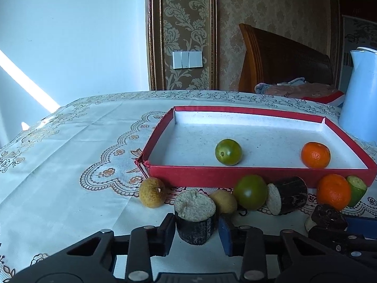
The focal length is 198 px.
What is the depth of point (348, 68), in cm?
230.7
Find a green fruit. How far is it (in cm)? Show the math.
Pixel: (250, 192)
Edges: (243, 177), (260, 207)
Size in pixels = √((260 − 243)² + (207 − 177)²) = 34 px
Real size ≈ 3.3 cm
Distance from the camera = focal length × real size / size in pixels = 198 × 3.3 / 34 = 19.2 cm
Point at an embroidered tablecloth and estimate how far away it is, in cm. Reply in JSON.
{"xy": [54, 158], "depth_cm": 27.3}
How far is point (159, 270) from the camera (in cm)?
13.5
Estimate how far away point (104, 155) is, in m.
0.279
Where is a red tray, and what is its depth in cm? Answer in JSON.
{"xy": [262, 173], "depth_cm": 19.6}
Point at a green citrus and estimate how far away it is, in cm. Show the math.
Pixel: (228, 155)
Edges: (215, 152), (242, 152)
Size in pixels = 242 − 215 = 27 px
Real size ≈ 3.4 cm
Distance from the camera = focal length × real size / size in pixels = 198 × 3.4 / 27 = 24.9 cm
